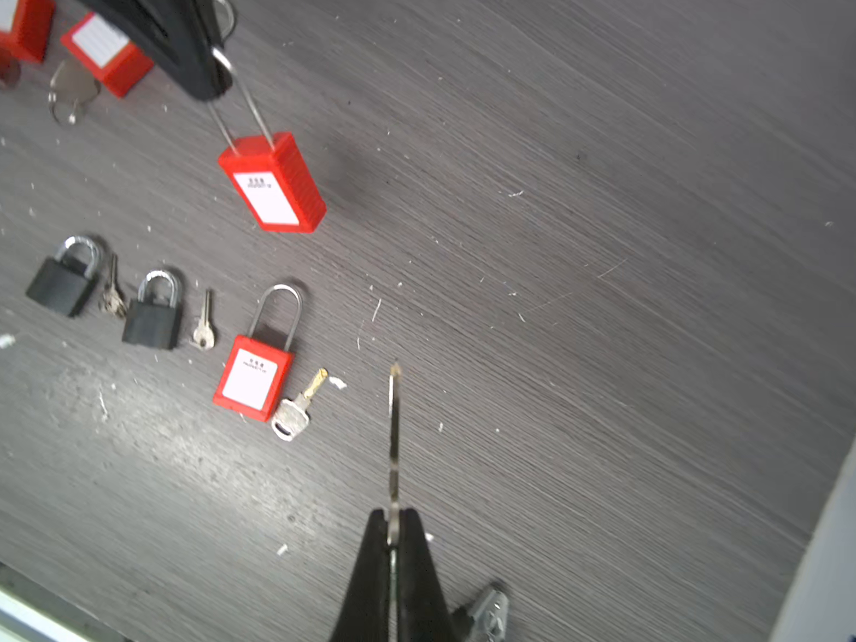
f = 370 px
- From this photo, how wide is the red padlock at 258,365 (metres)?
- 0.040 meters
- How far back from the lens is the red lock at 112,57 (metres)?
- 0.249 meters
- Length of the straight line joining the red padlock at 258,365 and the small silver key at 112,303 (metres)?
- 0.114 meters
